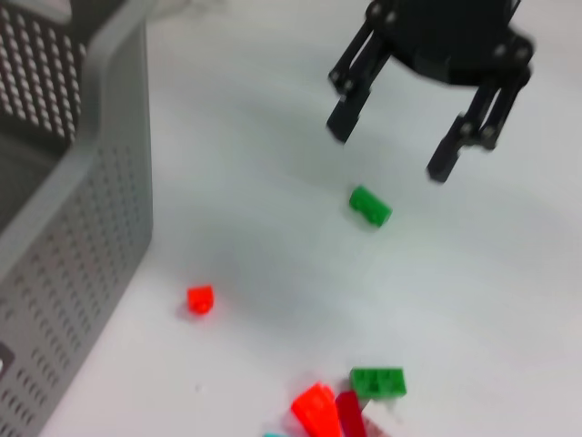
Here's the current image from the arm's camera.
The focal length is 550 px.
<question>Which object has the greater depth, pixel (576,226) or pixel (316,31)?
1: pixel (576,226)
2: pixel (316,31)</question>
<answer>2: pixel (316,31)</answer>
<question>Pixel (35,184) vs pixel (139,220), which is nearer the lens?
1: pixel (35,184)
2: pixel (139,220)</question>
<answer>2: pixel (139,220)</answer>
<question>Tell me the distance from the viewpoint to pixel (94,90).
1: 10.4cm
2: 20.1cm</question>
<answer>2: 20.1cm</answer>
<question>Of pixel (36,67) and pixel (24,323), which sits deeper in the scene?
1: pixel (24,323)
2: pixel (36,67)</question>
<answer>2: pixel (36,67)</answer>
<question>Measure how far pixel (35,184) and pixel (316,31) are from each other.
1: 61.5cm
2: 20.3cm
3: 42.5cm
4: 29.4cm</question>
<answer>4: 29.4cm</answer>
